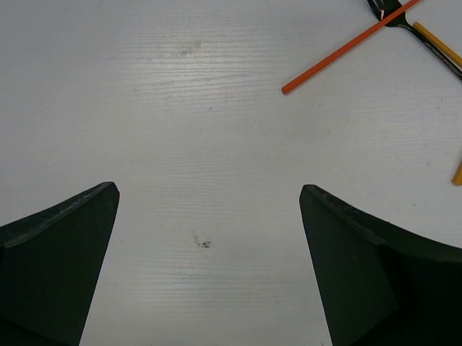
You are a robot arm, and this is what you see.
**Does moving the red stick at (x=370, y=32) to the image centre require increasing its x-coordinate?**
no

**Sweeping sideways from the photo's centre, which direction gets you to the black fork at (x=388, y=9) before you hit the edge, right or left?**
right

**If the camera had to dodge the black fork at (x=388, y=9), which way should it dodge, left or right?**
left

